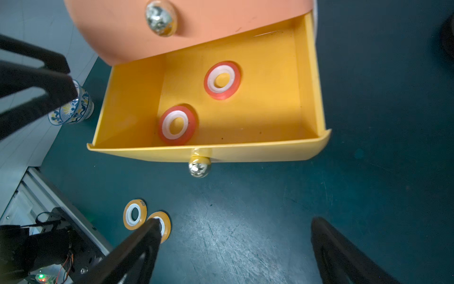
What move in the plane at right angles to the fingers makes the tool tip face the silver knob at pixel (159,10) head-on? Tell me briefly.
Adjust 54mm to the left and 113mm up.
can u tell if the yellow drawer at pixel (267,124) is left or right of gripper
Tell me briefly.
right
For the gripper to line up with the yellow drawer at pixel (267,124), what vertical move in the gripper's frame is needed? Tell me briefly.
A correction of 16mm up.
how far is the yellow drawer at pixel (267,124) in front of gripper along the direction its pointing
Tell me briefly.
121mm in the pointing direction.
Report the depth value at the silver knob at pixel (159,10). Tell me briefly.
It's roughly 110mm from the lens.
